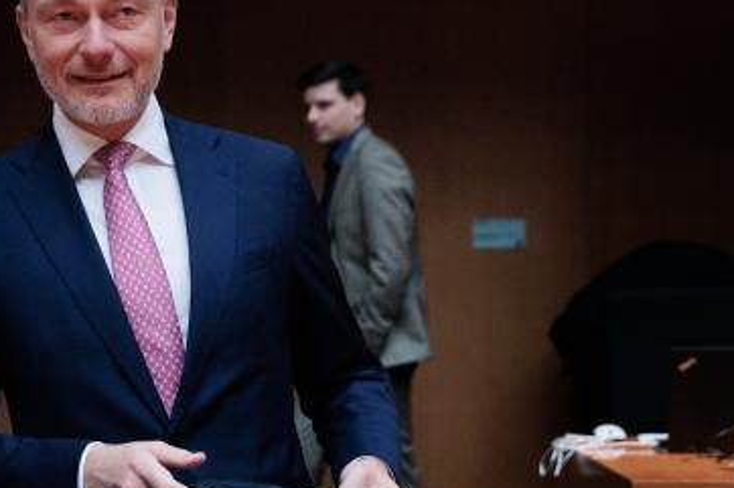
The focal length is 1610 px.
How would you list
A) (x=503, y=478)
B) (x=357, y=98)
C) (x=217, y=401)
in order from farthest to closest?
1. (x=503, y=478)
2. (x=357, y=98)
3. (x=217, y=401)

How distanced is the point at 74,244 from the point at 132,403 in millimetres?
165

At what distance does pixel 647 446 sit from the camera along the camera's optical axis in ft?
11.9

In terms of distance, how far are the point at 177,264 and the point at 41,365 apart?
6.5 inches

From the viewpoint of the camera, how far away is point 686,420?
10.9ft

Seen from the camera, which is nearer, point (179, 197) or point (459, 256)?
point (179, 197)

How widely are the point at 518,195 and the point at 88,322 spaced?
4901 mm

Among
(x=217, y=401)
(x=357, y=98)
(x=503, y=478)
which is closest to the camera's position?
(x=217, y=401)

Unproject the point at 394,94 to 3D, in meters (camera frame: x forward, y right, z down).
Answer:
(6.31, 0.11, -0.58)

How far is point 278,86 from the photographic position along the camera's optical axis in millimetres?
6293

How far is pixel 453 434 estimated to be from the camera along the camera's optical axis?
630 cm

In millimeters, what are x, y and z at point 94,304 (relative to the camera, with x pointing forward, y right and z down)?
(1496, -256, 57)

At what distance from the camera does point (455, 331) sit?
632 cm

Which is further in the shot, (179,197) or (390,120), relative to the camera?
(390,120)

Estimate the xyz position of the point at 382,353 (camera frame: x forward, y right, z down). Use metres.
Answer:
(4.75, 0.04, 0.32)

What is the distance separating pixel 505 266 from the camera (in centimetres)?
630

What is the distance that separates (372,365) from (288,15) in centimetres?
472

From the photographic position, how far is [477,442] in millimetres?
6294

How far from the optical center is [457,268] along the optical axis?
631 centimetres

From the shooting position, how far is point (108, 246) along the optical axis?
5.08 feet

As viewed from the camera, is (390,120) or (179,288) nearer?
(179,288)

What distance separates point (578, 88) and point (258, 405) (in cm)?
494

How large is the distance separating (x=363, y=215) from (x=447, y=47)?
69.3 inches
